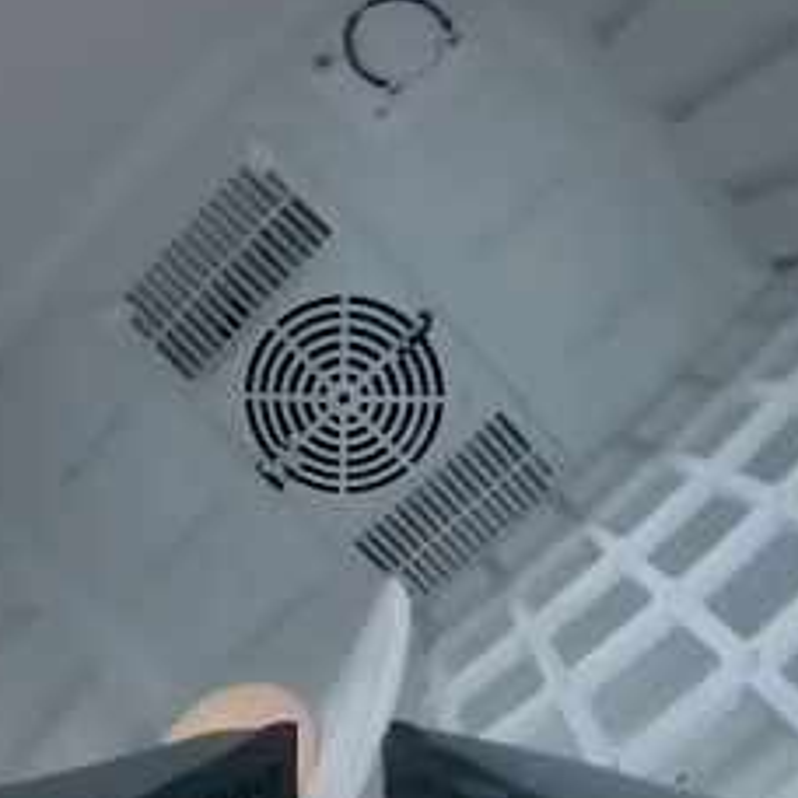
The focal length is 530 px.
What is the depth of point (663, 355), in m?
0.204
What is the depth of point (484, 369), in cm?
21.1
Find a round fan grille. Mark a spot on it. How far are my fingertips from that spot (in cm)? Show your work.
Where the fingertips would meet: pixel (306, 717), depth ≈ 10.7 cm
Round fan grille: pixel (341, 397), depth ≈ 21.4 cm
Ahead = object depth − fingertip depth = 21.4 − 10.7 = 10.7 cm
Right of the fingertips ≈ 0.8 cm
Down from the fingertips ≈ -8.2 cm
Straight-line distance = √(ahead² + right² + down²) = √(10.7² + 0.8² + (-8.2)²) = 13.5 cm
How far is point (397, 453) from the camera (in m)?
0.219
